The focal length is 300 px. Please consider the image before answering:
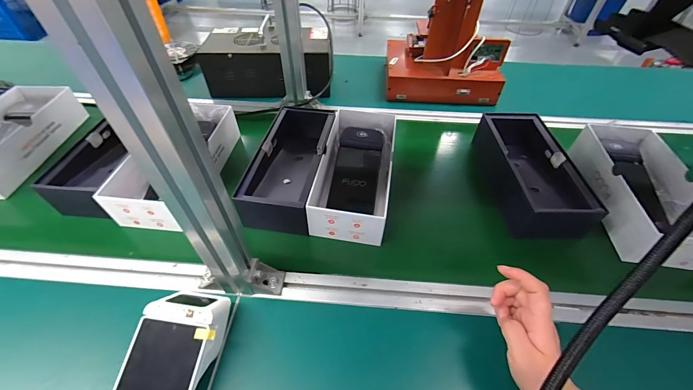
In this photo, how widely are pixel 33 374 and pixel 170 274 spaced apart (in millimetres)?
171

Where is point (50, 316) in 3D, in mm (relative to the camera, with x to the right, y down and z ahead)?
(-389, 159, 398)

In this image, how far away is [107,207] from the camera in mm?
465

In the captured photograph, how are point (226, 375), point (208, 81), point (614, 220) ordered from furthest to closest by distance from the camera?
point (208, 81) > point (614, 220) > point (226, 375)

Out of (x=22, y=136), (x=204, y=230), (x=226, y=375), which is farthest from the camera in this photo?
(x=22, y=136)

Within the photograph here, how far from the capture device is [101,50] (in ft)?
0.577

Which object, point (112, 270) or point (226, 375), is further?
point (112, 270)

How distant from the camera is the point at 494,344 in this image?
1.221ft

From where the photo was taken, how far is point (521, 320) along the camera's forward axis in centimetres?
32.9

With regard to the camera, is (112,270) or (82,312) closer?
(82,312)

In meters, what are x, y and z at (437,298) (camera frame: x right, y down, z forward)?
(0.125, 0.143, 0.418)

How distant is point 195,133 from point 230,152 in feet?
1.259

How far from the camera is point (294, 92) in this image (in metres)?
0.676

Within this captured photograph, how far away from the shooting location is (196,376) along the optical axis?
31.7 centimetres

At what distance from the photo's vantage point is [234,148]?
25.00 inches

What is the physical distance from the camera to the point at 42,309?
1.325ft

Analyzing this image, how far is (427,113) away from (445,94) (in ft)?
0.219

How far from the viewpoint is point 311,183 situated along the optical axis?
47.3cm

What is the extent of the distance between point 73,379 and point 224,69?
63.1 cm

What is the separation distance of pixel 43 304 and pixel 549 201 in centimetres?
76.4

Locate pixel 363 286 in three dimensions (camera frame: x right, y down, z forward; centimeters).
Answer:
(2.5, 13.0, 43.2)

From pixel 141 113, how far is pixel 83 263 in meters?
0.386

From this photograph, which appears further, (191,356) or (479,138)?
(479,138)
